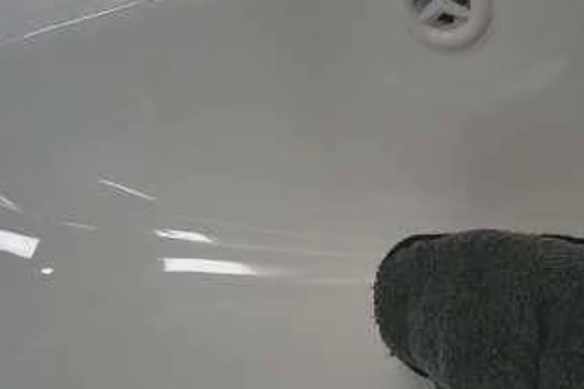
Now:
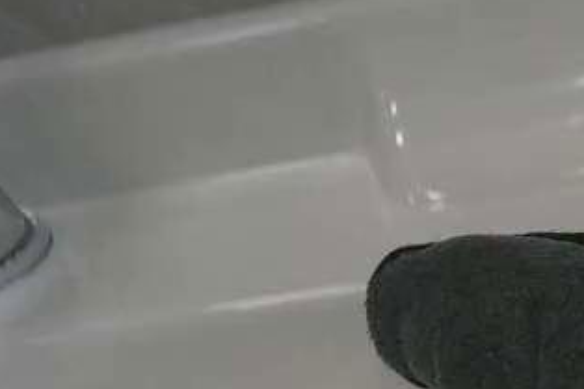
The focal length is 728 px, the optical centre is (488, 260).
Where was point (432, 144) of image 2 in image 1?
out of view
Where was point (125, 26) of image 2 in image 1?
out of view
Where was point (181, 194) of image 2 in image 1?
out of view
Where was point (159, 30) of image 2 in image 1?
out of view
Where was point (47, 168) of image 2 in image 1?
out of view
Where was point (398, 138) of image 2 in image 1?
out of view
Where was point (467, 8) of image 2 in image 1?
out of view
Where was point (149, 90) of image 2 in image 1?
out of view
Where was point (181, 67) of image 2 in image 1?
out of view
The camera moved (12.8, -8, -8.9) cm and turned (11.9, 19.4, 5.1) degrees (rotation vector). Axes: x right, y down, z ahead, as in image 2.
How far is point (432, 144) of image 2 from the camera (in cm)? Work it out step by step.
Same point in image 1: out of view, so can't triangulate
Estimated depth ≈ 30.9 cm
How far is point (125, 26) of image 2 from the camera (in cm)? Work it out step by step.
Same point in image 1: out of view, so can't triangulate
Estimated depth ≈ 33.1 cm
